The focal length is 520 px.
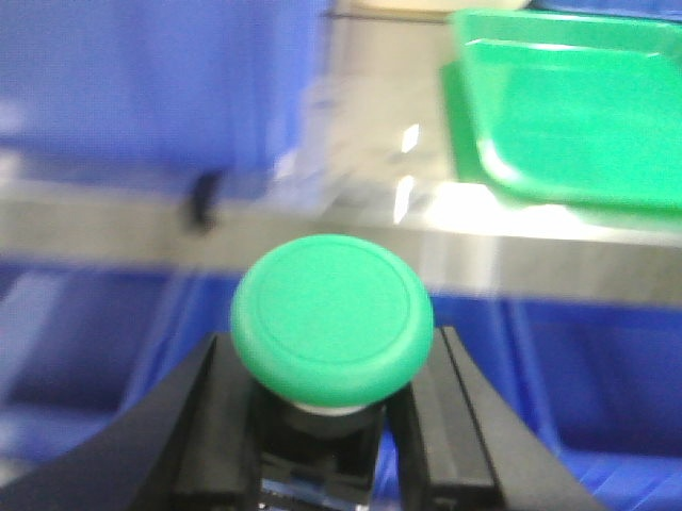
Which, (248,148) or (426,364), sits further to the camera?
(248,148)

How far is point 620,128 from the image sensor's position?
450mm

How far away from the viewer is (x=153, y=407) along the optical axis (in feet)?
0.27

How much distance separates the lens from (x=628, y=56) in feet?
1.84

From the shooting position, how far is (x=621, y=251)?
322 millimetres

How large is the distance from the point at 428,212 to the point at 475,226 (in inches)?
1.14

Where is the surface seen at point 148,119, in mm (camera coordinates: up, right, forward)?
(71, -113, 330)

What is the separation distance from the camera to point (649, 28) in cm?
56.0

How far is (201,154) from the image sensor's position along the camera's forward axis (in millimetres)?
345

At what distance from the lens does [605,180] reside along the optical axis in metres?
0.39

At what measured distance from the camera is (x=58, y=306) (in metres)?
0.90

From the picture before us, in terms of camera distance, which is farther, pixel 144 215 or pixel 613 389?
pixel 613 389

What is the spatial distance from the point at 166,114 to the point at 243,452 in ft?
0.92

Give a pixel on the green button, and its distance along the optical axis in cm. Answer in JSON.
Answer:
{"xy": [333, 320], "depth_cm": 8.8}

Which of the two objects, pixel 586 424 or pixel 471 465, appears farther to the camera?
pixel 586 424

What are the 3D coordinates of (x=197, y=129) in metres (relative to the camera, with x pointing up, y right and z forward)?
(0.065, -0.083, 0.333)

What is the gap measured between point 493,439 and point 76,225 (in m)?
0.31

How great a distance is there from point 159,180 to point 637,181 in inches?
13.44
